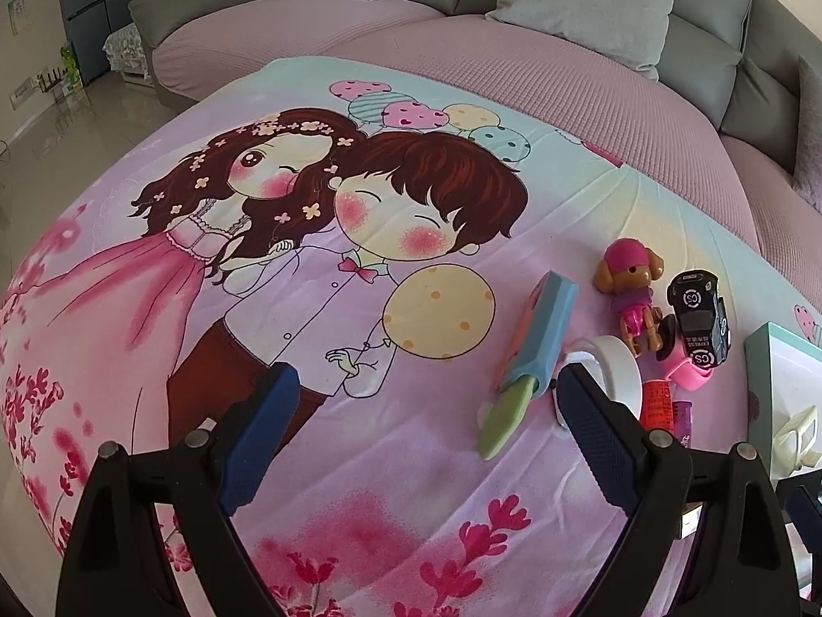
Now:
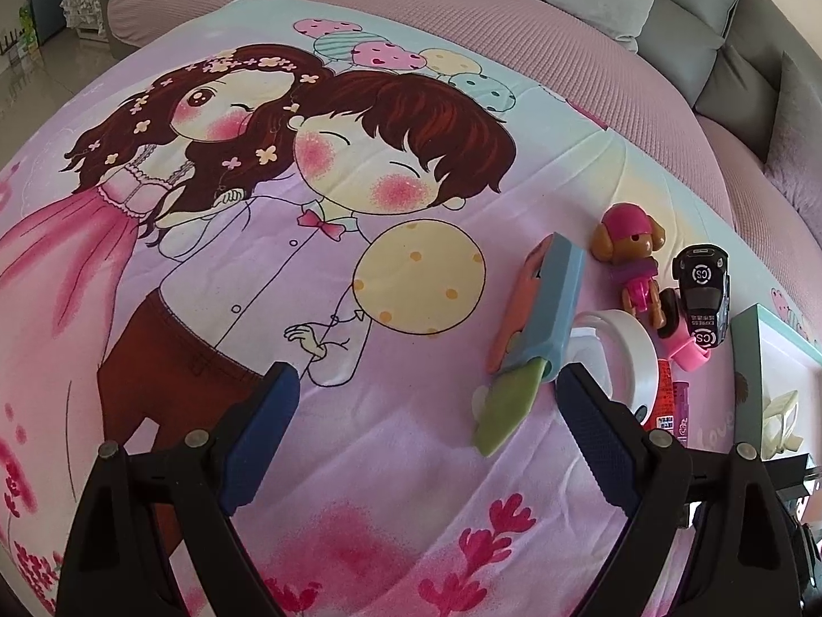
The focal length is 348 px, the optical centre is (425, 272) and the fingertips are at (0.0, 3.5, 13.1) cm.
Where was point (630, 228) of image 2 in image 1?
[627, 261]
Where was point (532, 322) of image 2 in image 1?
[524, 347]
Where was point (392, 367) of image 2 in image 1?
[411, 384]
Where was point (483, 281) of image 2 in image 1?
[492, 315]
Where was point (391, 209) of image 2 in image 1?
[416, 256]
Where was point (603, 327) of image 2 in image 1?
[593, 351]
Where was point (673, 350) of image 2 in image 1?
[669, 371]
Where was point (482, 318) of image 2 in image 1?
[490, 346]
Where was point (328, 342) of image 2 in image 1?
[360, 363]
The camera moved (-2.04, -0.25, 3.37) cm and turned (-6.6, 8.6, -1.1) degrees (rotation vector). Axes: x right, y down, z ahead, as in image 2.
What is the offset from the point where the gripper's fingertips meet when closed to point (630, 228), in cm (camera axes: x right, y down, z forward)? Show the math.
Match in image 1: (627, 261)
Lens distortion: large, but it has little effect on this depth
Without the rotation = (627, 261) rotated by (6.6, -8.6, 1.1) degrees = (564, 226)
Parallax in x = 564 − 630 = -66 px
Pixels from centre = 564 − 425 = 139 px
Depth = (focal length × move right − pixels from centre × move ahead) / parallax = (348 × (-2.04) − 139 × 3.37) / (-66) = (-709.92 − 468.43) / (-66) = -1178.35 / (-66) = 17.9 cm
Right of the camera ≈ 12.1 cm
Down from the camera ≈ -2.6 cm
From the fingertips = (right, down, depth) − fingertips = (12.1, -2.6, 17.9) − (0.0, 3.5, 13.1) = (12.1, -6.1, 4.8) cm
Would closing now pinch that exact spot? no
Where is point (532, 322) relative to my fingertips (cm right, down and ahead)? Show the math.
Match in image 1: (524, 347)
Lens distortion: small
Without the rotation = (524, 347) rotated by (6.6, -8.6, 1.1) degrees = (467, 306)
Parallax in x = 467 − 532 = -65 px
Pixels from centre = 467 − 425 = 42 px
Depth = (focal length × move right − pixels from centre × move ahead) / parallax = (348 × (-2.04) − 42 × 3.37) / (-65) = (-709.92 − 141.54) / (-65) = -851.46 / (-65) = 13.1 cm
Right of the camera ≈ 4.2 cm
Down from the camera ≈ 2.0 cm
From the fingertips = (right, down, depth) − fingertips = (4.2, 2.0, 13.1) − (0.0, 3.5, 13.1) = (4.2, -1.5, 0.0) cm
Would closing now pinch that exact spot? maybe
